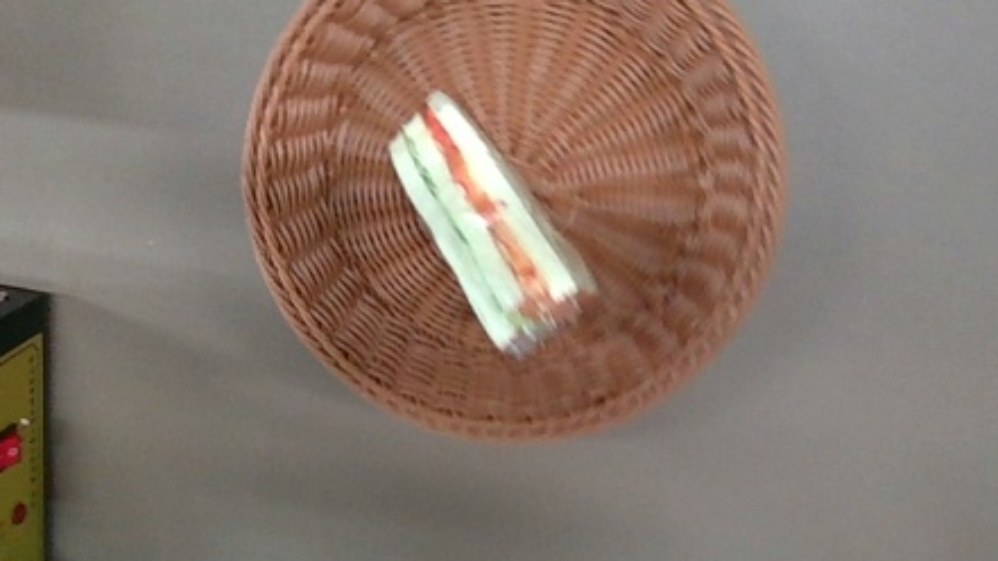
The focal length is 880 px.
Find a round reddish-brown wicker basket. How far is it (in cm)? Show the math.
Position in the image: (661, 53)
Endpoints: (243, 170), (784, 170)
Span in the image = 784 - 243 = 541 px
True span ≈ 29.2 cm
Depth = focal length * true span / span in the image = 880 * 29.2 / 541 = 47.5 cm
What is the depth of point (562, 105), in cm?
49.7
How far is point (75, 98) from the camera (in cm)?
52.8
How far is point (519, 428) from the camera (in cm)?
51.9
